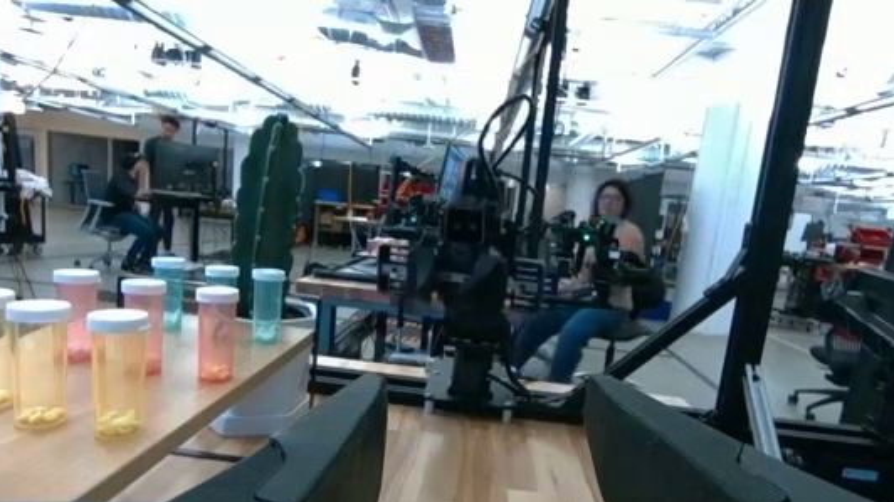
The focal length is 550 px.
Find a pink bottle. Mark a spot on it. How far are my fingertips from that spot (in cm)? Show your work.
Where the fingertips would meet: pixel (497, 401), depth ≈ 11.0 cm
Pink bottle: pixel (76, 279), depth ≈ 36.1 cm
Ahead = object depth - fingertip depth = 36.1 - 11.0 = 25.1 cm
Right of the fingertips ≈ -25.8 cm
Down from the fingertips ≈ -3.7 cm
Distance = sqrt(ahead^2 + right^2 + down^2) = sqrt(25.1^2 + (-25.8)^2 + (-3.7)^2) = 36.2 cm
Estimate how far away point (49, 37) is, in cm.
440.4
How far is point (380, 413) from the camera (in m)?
0.093
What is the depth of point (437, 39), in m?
4.404
